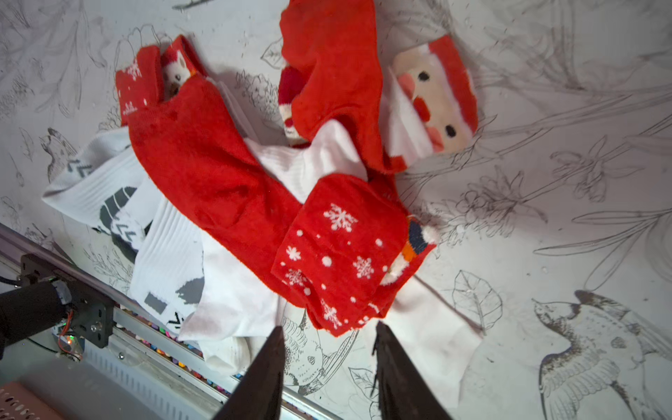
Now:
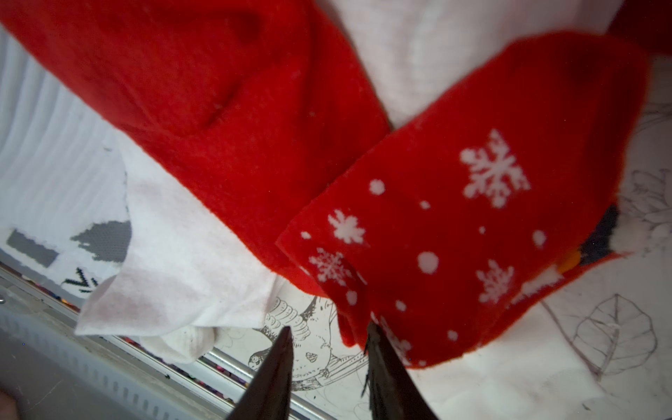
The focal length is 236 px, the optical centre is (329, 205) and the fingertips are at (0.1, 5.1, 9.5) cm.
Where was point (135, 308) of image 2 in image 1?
[206, 324]
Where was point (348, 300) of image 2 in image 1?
[305, 292]
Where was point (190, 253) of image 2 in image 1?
[232, 288]
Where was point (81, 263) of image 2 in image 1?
[177, 308]
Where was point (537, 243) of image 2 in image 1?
[378, 245]
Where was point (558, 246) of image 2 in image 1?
[391, 244]
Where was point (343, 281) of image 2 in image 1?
[302, 283]
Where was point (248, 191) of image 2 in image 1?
[255, 248]
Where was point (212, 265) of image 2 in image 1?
[243, 293]
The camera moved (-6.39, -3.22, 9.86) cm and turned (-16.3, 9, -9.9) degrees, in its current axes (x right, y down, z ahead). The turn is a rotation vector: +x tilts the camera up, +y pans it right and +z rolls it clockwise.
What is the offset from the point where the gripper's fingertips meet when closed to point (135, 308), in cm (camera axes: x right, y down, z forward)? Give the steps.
In image 1: (206, 324)
Lens distortion: small, but non-square pixels can throw off triangulation
Depth ≈ 12.0 cm
Right of the camera ≈ -9.9 cm
Down from the camera ≈ 4.9 cm
From the fingertips = (right, down, depth) - fingertips = (-9.9, 4.9, 12.0) - (0.1, 5.1, 9.5) = (-10.0, -0.2, 2.5) cm
If I closed now, would that point be between the fingertips? no
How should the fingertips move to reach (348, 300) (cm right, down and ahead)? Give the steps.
In image 1: (305, 292)
Lens distortion: small
With the camera's turn undone = (305, 292) rotated by (16.3, -9, 9.9) degrees = (260, 215)
Shift in x = 260 - 348 = -88 px
Pixels from centre = 260 - 329 = -69 px
Depth = (focal length × move right - pixels from centre × move ahead) / shift = (236 × (-6.39) - (-69) × 9.86) / (-88) = (-1508.04 - (-680.34)) / (-88) = -827.7 / (-88) = 9.4 cm
Right of the camera ≈ 0.7 cm
Down from the camera ≈ 3.5 cm
From the fingertips = (right, down, depth) - fingertips = (0.7, 3.5, 9.4) - (0.1, 5.1, 9.5) = (0.6, -1.6, -0.1) cm
If I closed now, would that point be between the fingertips? maybe
